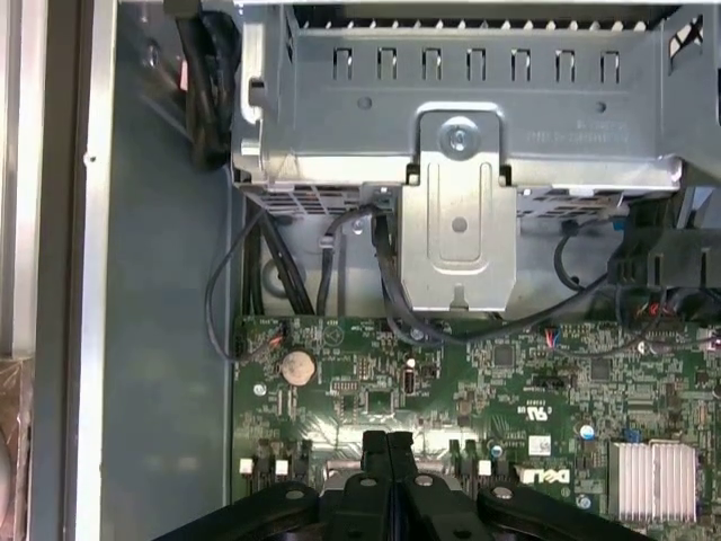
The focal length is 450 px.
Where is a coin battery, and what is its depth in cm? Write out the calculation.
Pixel: (297, 364)
Edges: (297, 349), (297, 386)
Apparent size = 386 - 349 = 37 px
True size ≈ 2.1 cm
Distance from the camera = focal length · true size / apparent size = 450 · 2.1 / 37 = 25.5 cm
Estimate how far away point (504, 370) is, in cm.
26.7
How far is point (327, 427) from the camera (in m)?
0.268
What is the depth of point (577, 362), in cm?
26.6
